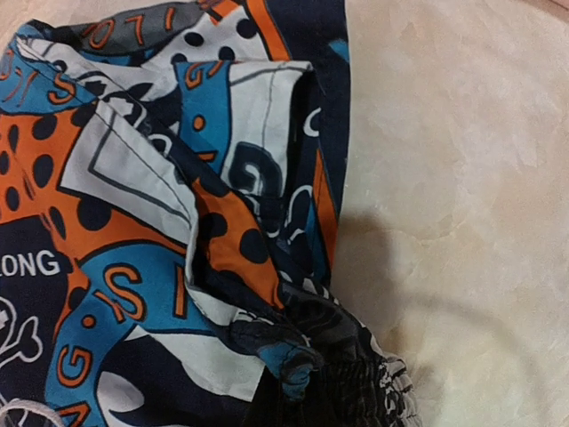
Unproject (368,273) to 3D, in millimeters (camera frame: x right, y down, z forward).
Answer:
(36, 27, 129)

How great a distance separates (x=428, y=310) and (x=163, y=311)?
0.373ft

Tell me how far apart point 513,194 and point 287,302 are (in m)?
0.121

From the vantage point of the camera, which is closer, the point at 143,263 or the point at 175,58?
the point at 143,263

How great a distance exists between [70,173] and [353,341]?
0.399 feet

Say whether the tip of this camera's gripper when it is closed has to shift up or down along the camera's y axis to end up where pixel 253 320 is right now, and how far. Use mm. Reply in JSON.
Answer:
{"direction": "up", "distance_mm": 18}

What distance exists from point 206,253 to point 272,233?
0.085ft

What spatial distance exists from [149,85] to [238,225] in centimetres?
7.6

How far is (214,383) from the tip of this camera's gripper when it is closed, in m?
0.032

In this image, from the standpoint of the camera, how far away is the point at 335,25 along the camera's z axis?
0.127 m

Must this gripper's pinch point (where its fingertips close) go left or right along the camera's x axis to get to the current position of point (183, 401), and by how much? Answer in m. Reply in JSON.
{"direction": "left", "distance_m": 0.042}

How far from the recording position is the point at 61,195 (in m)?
0.095

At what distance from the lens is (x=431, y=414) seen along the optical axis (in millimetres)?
122

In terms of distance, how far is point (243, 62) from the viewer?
0.112m

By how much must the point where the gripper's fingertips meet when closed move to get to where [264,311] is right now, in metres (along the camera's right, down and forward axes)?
(-0.008, -0.020, 0.004)

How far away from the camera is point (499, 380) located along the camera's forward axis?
11.9 centimetres

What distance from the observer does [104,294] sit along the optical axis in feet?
0.333

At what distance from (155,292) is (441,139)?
0.137m

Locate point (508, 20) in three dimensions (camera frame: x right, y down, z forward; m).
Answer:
(0.132, -0.114, 0.121)

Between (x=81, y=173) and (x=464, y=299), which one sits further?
(x=464, y=299)

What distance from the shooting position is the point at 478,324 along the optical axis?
122mm

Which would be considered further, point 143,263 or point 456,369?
point 456,369

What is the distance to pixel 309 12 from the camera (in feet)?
0.410

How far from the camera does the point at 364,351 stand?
0.096m

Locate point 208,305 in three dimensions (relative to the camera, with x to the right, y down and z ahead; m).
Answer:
(-0.026, 0.031, 0.097)
